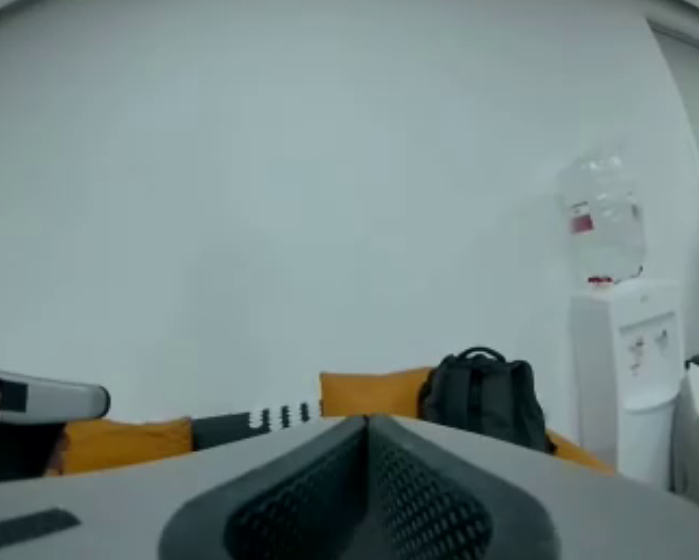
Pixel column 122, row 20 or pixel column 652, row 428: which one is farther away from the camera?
Pixel column 122, row 20.

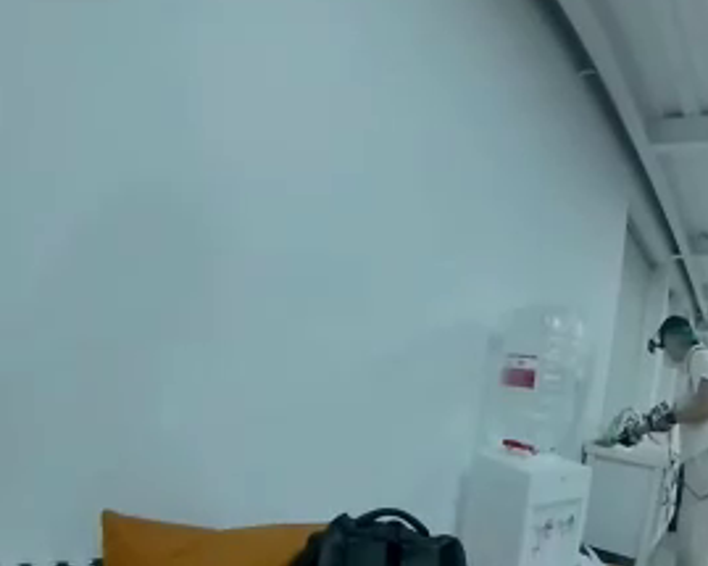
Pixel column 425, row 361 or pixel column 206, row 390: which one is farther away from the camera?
Pixel column 425, row 361.

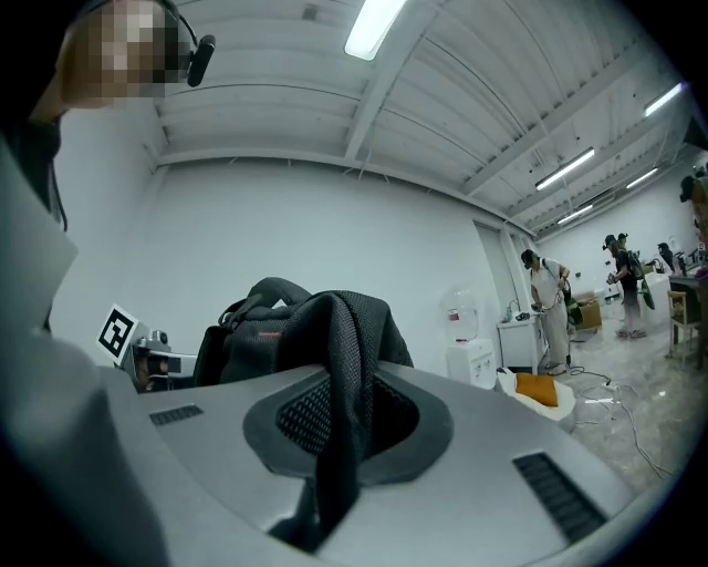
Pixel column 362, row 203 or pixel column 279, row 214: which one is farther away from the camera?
Pixel column 362, row 203.

